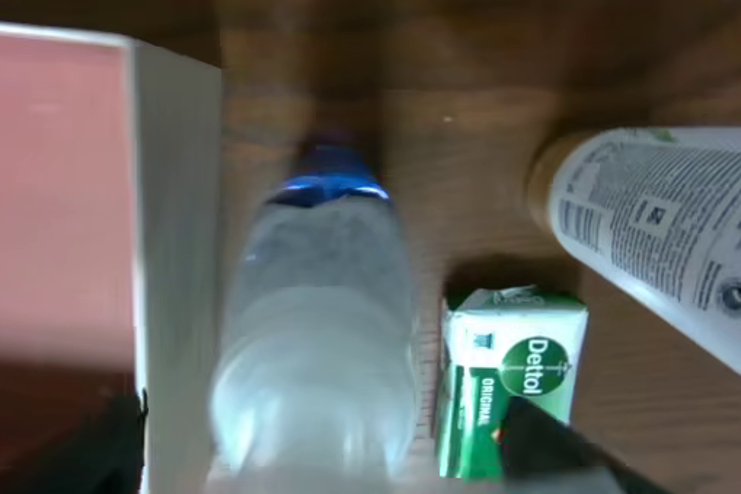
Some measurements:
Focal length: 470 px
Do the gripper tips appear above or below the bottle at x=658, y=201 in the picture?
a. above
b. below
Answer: b. below
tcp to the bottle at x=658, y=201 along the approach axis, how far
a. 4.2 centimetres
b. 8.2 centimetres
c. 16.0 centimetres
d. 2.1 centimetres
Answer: a. 4.2 centimetres
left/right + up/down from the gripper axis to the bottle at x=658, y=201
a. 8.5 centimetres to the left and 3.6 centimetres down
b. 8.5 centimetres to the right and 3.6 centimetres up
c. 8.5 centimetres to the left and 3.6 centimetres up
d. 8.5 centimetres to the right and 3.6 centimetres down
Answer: b. 8.5 centimetres to the right and 3.6 centimetres up
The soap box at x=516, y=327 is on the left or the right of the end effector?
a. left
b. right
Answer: b. right
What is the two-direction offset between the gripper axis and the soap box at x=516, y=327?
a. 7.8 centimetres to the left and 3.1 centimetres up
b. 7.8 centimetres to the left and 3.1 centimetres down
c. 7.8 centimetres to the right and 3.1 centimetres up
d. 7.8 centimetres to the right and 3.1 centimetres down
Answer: d. 7.8 centimetres to the right and 3.1 centimetres down
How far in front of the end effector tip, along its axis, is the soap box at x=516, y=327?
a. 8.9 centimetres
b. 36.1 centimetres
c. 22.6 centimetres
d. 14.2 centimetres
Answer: a. 8.9 centimetres
